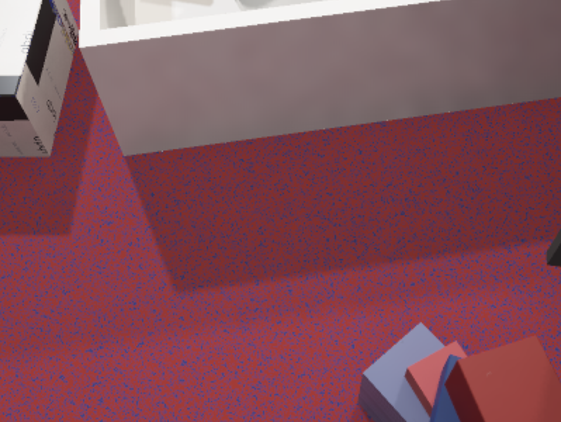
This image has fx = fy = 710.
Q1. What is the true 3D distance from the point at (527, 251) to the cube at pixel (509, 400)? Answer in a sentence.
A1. The straight-line distance between the point at (527, 251) and the cube at pixel (509, 400) is 20.4 centimeters.

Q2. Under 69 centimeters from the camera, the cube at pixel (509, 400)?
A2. Yes

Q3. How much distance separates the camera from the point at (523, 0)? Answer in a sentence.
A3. The point at (523, 0) lies at roughly 44.4 centimeters from the camera.

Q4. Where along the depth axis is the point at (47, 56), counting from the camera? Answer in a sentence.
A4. The range from the camera to the point at (47, 56) is 52.5 centimeters.

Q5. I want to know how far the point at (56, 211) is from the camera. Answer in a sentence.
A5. From the viewpoint of this photo, the point at (56, 211) is 51.1 centimeters away.

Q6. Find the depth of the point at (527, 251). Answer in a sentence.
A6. The camera sees the point at (527, 251) at a depth of 48.1 centimeters.

